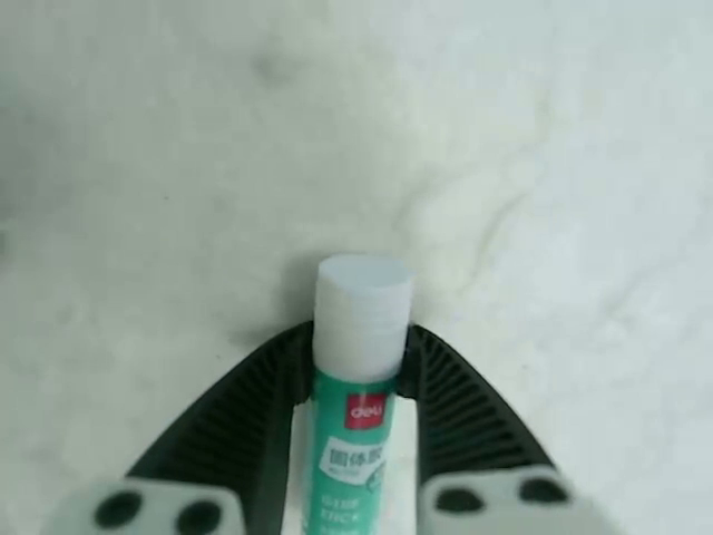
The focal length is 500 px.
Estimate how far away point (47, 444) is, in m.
0.150
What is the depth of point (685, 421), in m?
0.151
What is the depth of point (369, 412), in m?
0.122
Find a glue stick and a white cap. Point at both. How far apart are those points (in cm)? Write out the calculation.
Glue stick: at (357, 436), depth ≈ 12.3 cm
White cap: at (362, 294), depth ≈ 11.5 cm
Difference across the image ≈ 3.5 cm
Depth difference = 12.3 - 11.5 = 0.8 cm
Total distance = sqrt(difference across the image^2 + depth difference^2) = sqrt(3.5^2 + 0.8^2) = 3.6 cm
